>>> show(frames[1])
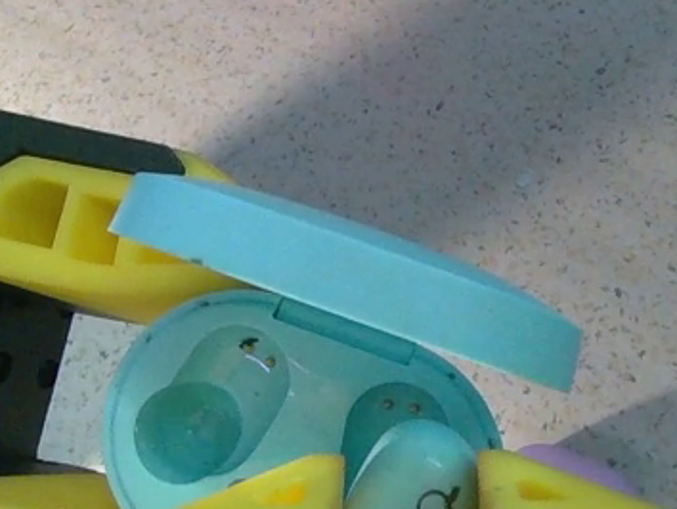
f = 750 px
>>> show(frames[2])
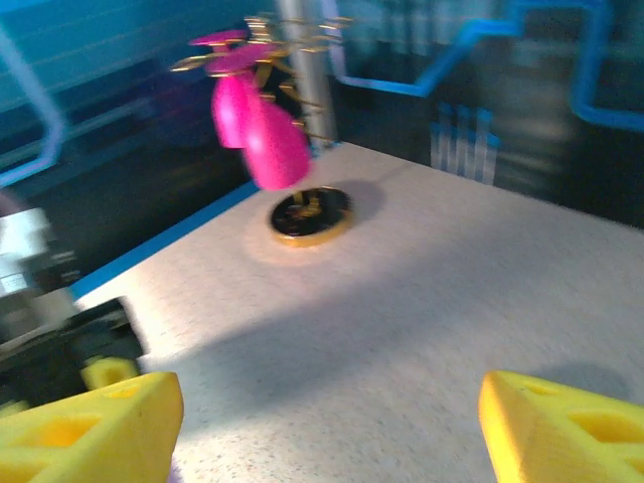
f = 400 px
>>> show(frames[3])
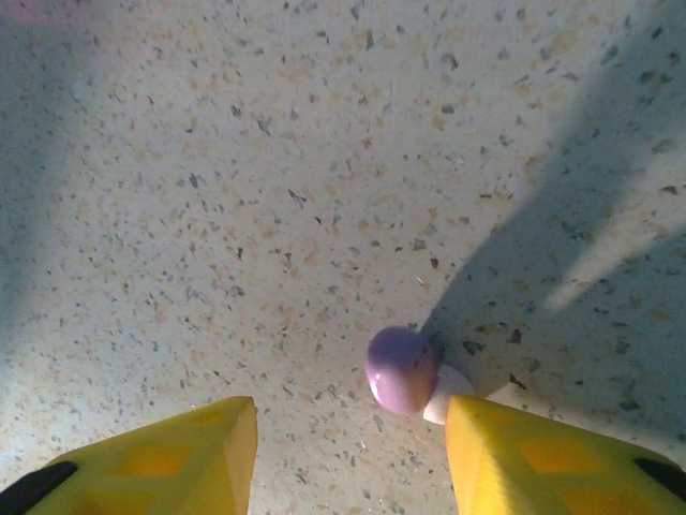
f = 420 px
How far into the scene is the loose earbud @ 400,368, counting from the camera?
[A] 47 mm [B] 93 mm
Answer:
B
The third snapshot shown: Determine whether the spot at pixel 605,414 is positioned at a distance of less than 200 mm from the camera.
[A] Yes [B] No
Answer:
A
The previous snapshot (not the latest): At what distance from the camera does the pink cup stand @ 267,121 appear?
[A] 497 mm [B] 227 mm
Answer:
A
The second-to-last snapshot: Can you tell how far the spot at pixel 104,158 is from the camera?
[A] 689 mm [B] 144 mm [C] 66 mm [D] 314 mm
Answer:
A
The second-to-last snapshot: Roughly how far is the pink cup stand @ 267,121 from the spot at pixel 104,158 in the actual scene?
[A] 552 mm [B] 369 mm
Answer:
B
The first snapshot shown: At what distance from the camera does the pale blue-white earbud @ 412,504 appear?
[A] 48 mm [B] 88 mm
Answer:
B
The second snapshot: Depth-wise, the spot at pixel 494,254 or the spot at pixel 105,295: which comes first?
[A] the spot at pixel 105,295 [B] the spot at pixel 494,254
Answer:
B
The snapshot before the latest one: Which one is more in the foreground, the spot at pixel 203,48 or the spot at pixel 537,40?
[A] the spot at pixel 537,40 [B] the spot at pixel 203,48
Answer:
A
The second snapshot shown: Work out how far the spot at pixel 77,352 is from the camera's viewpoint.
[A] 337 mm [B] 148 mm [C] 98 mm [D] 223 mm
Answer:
D
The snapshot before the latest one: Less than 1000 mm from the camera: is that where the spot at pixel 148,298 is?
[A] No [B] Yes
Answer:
B
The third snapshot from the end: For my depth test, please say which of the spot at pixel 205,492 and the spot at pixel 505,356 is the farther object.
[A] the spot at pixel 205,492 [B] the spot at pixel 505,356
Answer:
A
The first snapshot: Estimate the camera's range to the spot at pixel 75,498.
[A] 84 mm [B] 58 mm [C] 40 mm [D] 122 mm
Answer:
D
